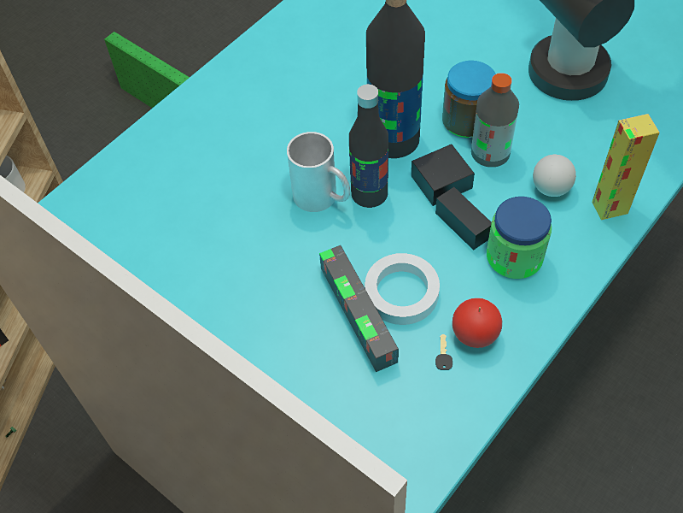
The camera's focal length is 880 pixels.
The key located at x=443, y=356 appears at a camera distance of 1.3 m.
Seen from the camera, the surface at x=347, y=293 lies at a depth of 1.3 m.
The surface at x=563, y=60 sits 1.5 m from the camera.
The depth of the surface at x=501, y=117 is 1.4 m.
As for the box located at x=441, y=173 and the surface at x=262, y=419, the farther away is the box located at x=441, y=173.
Of the surface at x=195, y=386 and the surface at x=601, y=178, nearest the camera position is the surface at x=195, y=386.
The range from the camera to the surface at x=329, y=122 is 1.5 m.
The real-world distance between the surface at x=262, y=419 and the key located at x=443, y=356 is approximately 0.4 m.
